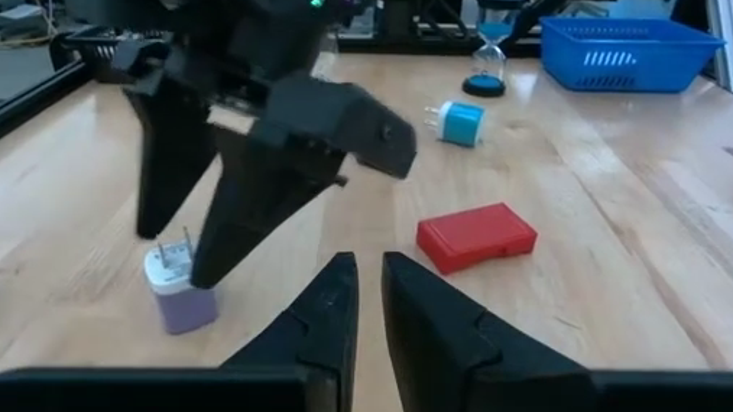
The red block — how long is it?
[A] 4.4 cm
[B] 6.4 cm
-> [B] 6.4 cm
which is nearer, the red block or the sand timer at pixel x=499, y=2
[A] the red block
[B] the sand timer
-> [A] the red block
